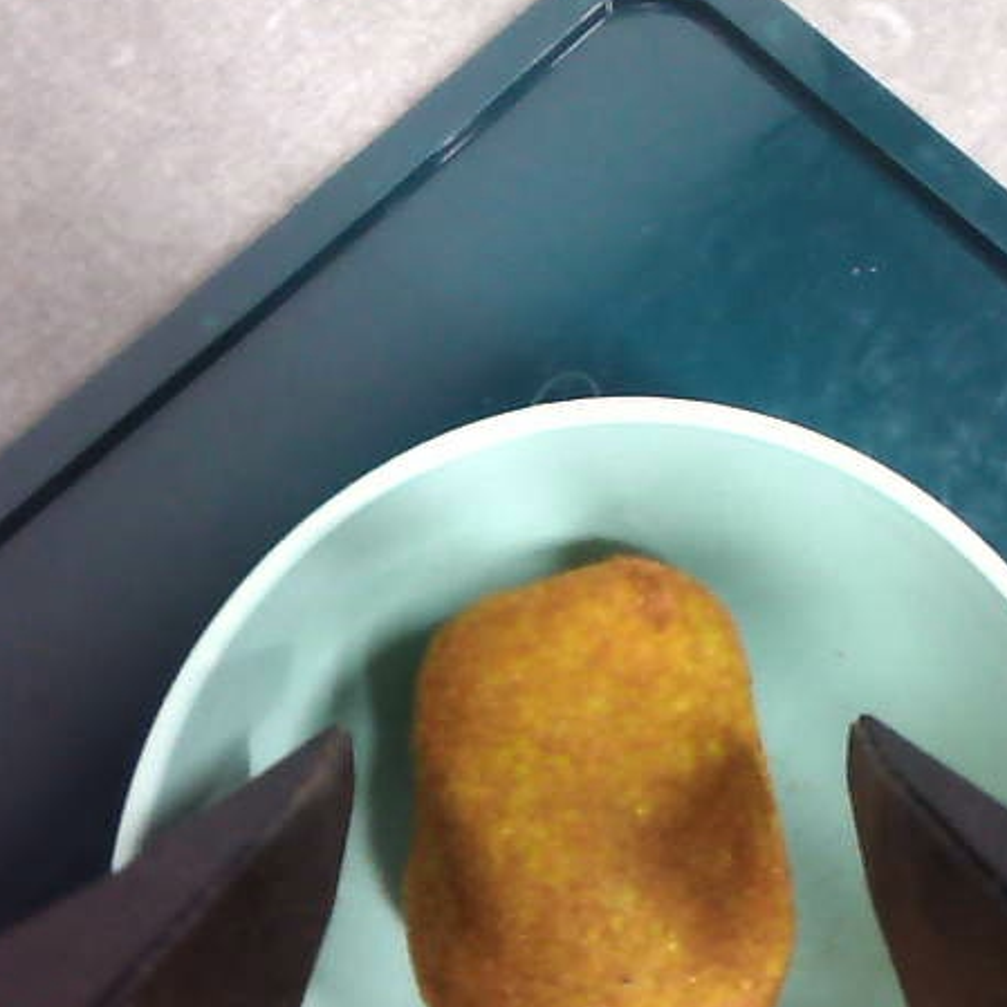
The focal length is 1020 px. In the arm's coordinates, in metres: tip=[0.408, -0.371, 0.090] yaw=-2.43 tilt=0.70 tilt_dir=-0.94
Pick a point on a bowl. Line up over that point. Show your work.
Bowl: pixel (869, 599)
Going straight down, the gripper lands at: (607, 758)
Gap right in the picture ~ 0.041 m
Gap up in the picture ~ 0.024 m
Picture right, in the arm's axes = (cos(yaw), sin(yaw)) = (cos(-2.43), sin(-2.43)) = (-0.757, -0.653)
Picture up, in the arm's axes = (-sin(yaw), cos(yaw)) = (0.653, -0.757)
Move = gap right * picture right + gap up * picture up = 0.041 * (-0.757, -0.653) + 0.024 * (0.653, -0.757) = (-0.015, -0.045) m
Target = tip + move = (0.408, -0.371) + (-0.015, -0.045) = (0.393, -0.416) m
Length of the move = sqrt((-0.015)**2 + (-0.045)**2) = 0.047 m
Lined up before moving (within 0.02 m)? 0.047 >= 0.02, so no
